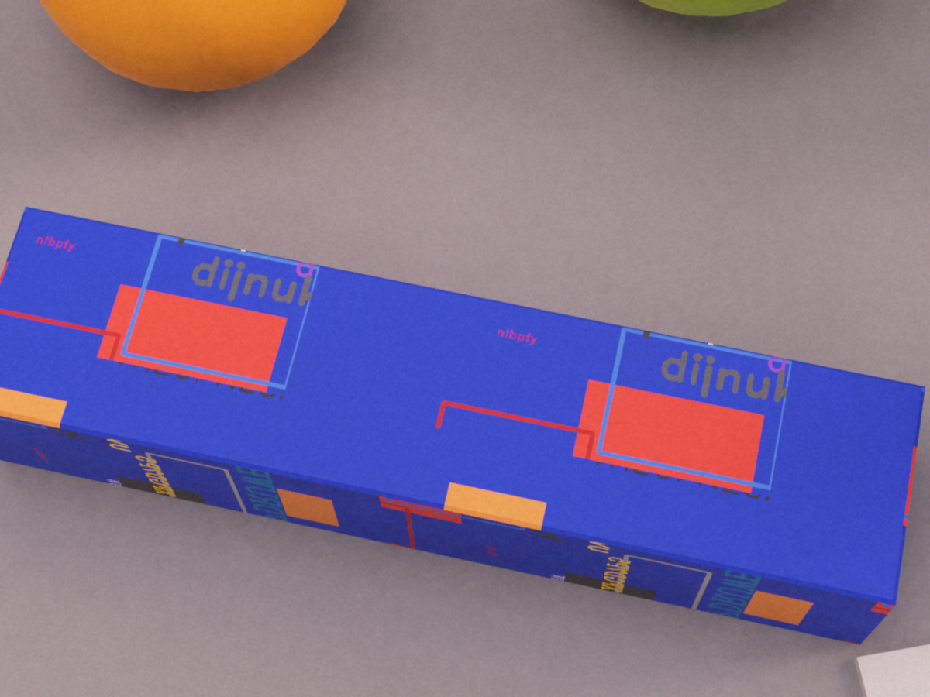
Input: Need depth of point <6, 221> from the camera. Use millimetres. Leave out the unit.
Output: 407
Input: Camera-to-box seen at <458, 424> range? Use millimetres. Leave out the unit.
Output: 348
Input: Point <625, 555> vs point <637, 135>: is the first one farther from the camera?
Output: nope
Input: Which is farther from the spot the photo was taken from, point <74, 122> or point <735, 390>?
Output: point <74, 122>
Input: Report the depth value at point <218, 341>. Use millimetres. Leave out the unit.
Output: 356
